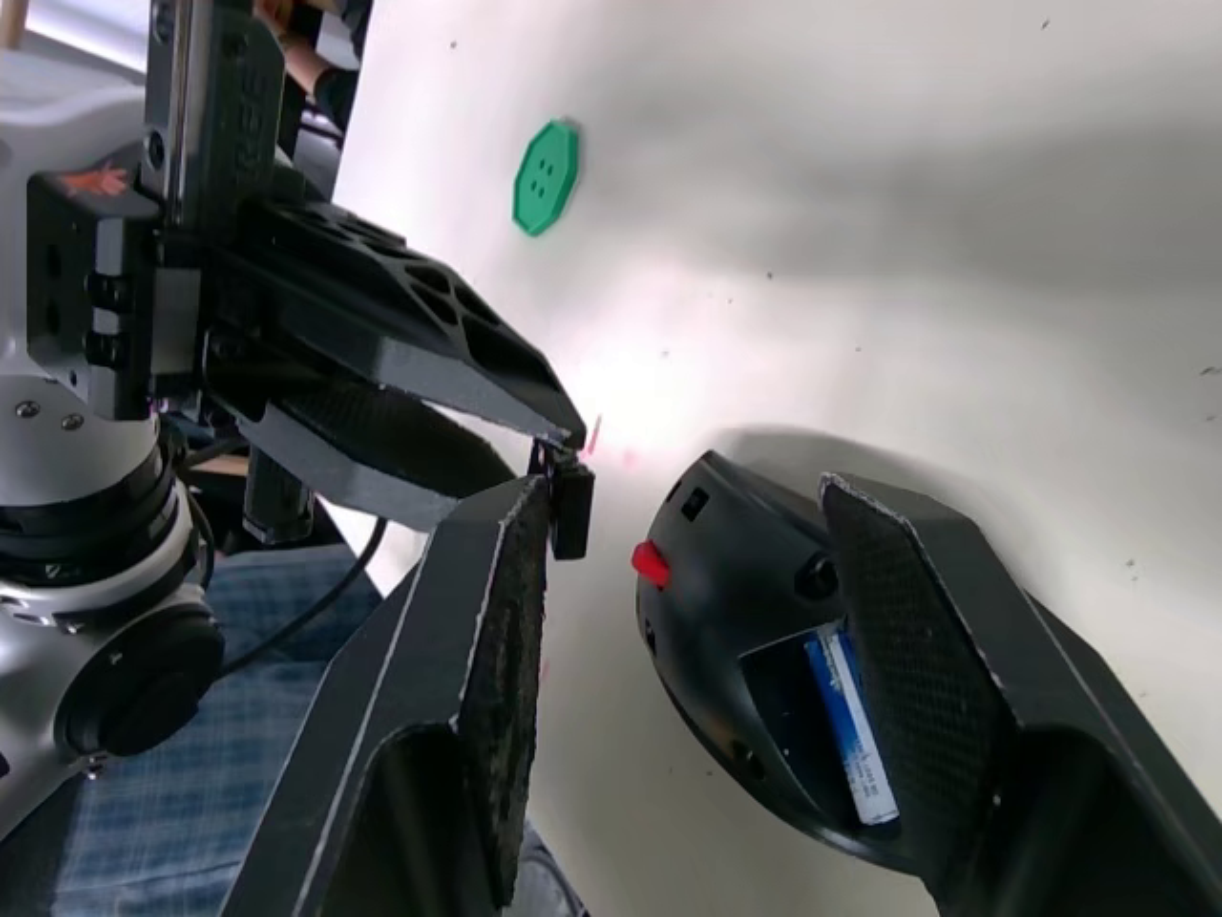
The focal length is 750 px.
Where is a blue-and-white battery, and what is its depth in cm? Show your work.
Location: (833, 663)
Edge pixels: (822, 627), (883, 822)
Span in the image = √((883 − 822)² + (822 − 627)²) = 204 px
True span ≈ 3.6 cm
Depth = focal length × true span ÷ span in the image = 750 × 3.6 ÷ 204 = 13.2 cm
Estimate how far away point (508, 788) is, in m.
0.068
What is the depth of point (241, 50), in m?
0.121
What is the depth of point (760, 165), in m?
0.214
